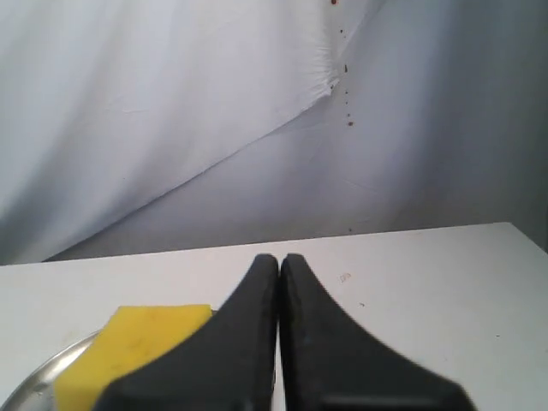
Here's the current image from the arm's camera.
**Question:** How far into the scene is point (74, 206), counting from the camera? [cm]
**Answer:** 86.1 centimeters

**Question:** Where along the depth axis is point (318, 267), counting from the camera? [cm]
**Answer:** 61.9 centimeters

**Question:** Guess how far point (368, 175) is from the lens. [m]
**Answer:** 0.826 meters

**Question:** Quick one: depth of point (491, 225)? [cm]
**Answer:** 68.3 centimeters

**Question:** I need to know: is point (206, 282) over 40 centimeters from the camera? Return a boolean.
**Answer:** True

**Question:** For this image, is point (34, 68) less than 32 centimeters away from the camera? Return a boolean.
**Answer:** False

